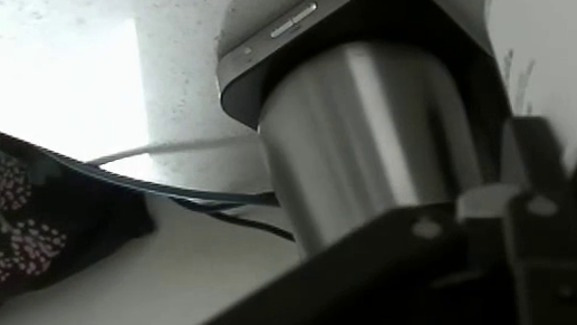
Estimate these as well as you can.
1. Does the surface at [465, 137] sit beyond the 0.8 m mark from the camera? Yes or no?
No
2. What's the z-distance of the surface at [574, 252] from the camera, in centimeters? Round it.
Approx. 11 cm
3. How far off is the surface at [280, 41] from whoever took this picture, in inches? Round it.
Approx. 23 in
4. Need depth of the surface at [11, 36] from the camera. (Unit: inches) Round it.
Approx. 22 in
